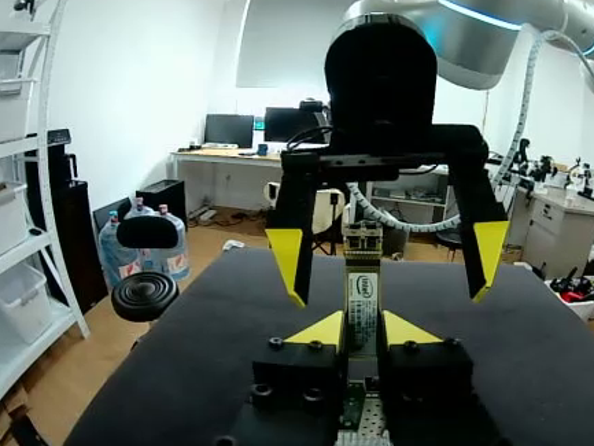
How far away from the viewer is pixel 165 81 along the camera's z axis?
2293 millimetres

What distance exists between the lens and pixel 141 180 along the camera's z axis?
7.571 feet

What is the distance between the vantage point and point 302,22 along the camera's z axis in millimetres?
2526

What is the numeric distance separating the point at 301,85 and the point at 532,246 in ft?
8.469

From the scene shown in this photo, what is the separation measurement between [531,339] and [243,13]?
362.5cm

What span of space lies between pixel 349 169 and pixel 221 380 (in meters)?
0.264

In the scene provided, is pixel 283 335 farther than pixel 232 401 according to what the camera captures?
Yes

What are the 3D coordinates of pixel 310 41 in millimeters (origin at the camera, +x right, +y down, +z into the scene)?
(54, -1858, 2571)

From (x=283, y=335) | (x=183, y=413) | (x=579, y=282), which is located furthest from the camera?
(x=579, y=282)

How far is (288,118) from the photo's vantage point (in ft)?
8.805

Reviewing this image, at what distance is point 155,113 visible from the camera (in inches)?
90.55

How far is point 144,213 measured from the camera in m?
1.854

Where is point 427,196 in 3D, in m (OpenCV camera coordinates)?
(1.193, -0.237, 2.459)

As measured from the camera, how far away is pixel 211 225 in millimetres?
2869

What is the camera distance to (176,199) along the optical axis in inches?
94.22

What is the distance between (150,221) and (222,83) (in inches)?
92.59

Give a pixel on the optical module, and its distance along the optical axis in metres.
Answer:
(362, 287), 0.106 metres

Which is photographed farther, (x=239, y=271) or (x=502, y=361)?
(x=239, y=271)
